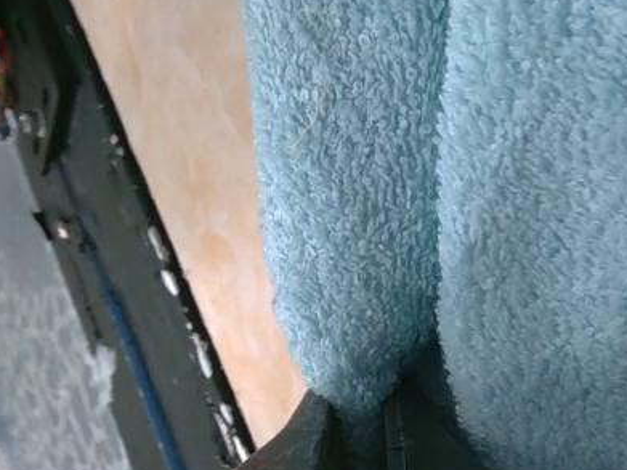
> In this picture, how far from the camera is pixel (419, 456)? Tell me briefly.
The estimated depth of pixel (419, 456) from the camera is 9.4 cm.
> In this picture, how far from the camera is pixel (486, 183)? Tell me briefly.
The estimated depth of pixel (486, 183) from the camera is 10.6 cm.
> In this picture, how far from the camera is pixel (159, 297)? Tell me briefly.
The estimated depth of pixel (159, 297) from the camera is 28.1 cm.
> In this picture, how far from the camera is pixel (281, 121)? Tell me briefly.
The estimated depth of pixel (281, 121) from the camera is 11.8 cm.
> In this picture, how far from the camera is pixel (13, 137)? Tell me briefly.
The estimated depth of pixel (13, 137) from the camera is 39.9 cm.
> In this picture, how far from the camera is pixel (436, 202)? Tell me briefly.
The estimated depth of pixel (436, 202) from the camera is 11.5 cm.
